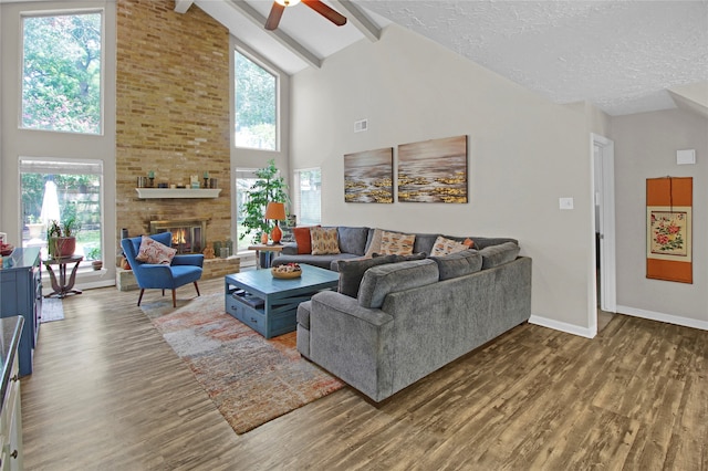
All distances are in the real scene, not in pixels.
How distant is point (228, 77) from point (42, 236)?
3975 millimetres

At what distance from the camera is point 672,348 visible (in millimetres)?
3424

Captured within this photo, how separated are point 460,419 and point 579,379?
1.18 m

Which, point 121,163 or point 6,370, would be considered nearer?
point 6,370

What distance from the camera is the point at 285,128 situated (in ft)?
25.9

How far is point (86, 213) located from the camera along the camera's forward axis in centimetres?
577

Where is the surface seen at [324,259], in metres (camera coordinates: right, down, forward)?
(-0.43, 0.35, 5.54)

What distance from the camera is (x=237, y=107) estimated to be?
7.31 m

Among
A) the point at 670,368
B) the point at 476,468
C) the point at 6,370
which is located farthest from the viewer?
the point at 670,368

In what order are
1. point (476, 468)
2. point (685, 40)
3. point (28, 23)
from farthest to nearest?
point (28, 23) → point (685, 40) → point (476, 468)

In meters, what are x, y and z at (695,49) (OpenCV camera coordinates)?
(2.19, -1.20, 2.42)

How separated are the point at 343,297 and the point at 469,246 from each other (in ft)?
6.88

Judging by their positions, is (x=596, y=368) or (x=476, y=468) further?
(x=596, y=368)

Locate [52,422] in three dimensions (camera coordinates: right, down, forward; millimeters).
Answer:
(-1855, 1154, 2322)

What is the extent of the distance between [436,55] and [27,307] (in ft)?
16.8

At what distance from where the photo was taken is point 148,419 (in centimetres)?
236

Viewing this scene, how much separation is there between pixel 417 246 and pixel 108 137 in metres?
4.95

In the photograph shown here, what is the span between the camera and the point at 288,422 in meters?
2.32

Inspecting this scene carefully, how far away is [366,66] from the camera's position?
6016 mm

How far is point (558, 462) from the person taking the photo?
198 centimetres

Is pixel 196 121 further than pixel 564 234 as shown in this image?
Yes

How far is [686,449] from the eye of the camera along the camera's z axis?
2.09 metres

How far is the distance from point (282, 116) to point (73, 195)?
3951mm
